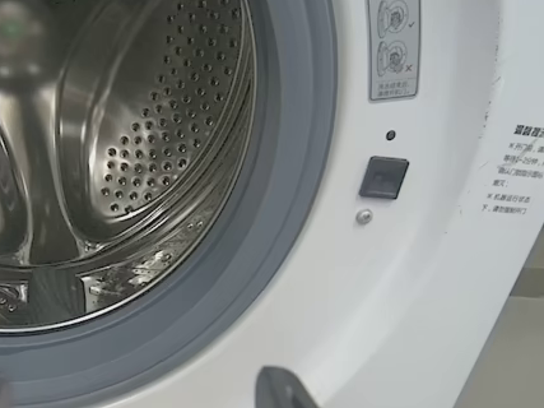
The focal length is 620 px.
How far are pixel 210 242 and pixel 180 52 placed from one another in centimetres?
32.7

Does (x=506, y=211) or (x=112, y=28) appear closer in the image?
(x=506, y=211)

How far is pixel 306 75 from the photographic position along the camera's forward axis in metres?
0.34

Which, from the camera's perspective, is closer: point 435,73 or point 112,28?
point 435,73

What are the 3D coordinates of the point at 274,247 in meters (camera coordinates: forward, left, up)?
(0.368, -0.002, -0.026)

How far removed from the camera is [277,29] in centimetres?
32.5

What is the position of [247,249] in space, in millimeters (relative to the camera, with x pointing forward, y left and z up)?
(364, 13, -27)

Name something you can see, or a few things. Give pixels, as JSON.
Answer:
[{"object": "grey rubber ring", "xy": [296, 162]}]

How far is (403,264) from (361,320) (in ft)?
0.14

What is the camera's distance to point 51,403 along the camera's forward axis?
35.9 cm

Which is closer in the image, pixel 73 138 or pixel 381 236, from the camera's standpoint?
pixel 381 236

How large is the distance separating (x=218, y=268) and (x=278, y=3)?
0.14m

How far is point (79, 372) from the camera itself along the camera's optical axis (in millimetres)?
358

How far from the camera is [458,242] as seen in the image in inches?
15.08

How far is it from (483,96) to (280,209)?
0.371 feet

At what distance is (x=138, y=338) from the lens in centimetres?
37.0

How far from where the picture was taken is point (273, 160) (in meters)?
0.35

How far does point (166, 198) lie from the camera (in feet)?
2.31
